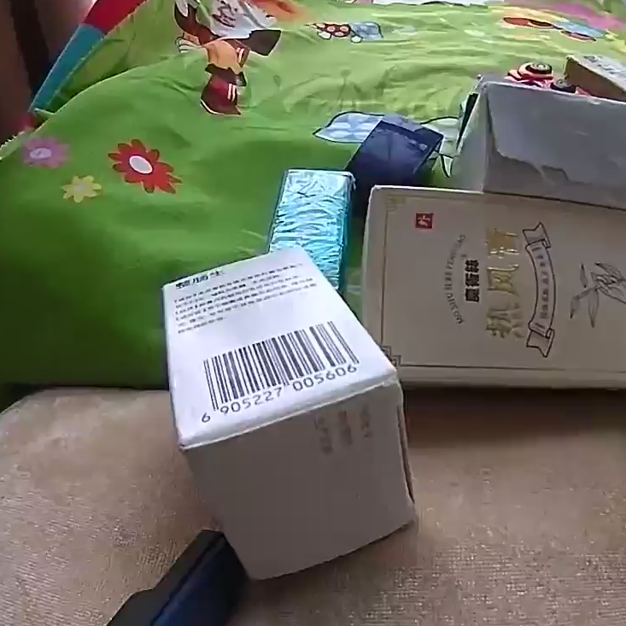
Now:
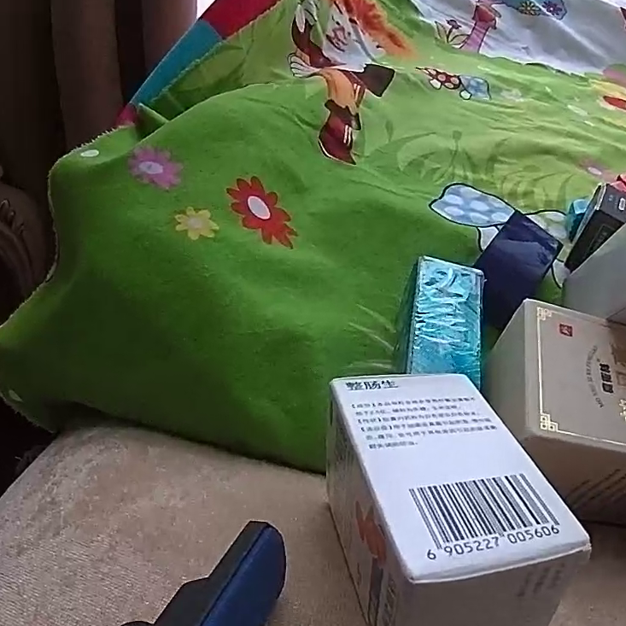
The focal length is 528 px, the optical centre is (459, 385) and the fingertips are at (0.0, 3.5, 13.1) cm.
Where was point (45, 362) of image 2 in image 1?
out of view
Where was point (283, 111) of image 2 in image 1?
[163, 81]
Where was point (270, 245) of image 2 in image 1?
[152, 194]
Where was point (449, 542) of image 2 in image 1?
[228, 402]
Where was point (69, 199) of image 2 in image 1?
out of view
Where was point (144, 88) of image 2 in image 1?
[39, 95]
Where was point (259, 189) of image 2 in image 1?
[140, 149]
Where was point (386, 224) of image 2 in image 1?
[267, 156]
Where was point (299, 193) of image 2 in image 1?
[182, 147]
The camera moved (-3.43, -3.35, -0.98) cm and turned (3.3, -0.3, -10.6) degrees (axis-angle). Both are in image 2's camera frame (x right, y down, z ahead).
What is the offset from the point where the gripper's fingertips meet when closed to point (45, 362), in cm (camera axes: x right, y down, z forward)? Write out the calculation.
Same point in image 1: out of view, so can't triangulate
Depth ≈ 16.7 cm
Right of the camera ≈ -17.0 cm
Down from the camera ≈ -0.9 cm
Offset = (right, down, depth) − fingertips = (-17.0, -0.9, 16.7) − (0.0, 3.5, 13.1) = (-17.0, -4.4, 3.6) cm
Would closing now pinch that exact spot? no
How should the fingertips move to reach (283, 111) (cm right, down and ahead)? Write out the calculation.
Same point in image 1: (163, 81)
Lens distortion: too large to triangulate
Depth ≈ 22.6 cm
Right of the camera ≈ -8.7 cm
Down from the camera ≈ -13.6 cm
Offset = (right, down, depth) − fingertips = (-8.7, -13.6, 22.6) − (0.0, 3.5, 13.1) = (-8.7, -17.1, 9.5) cm
Would closing now pinch that exact spot? no
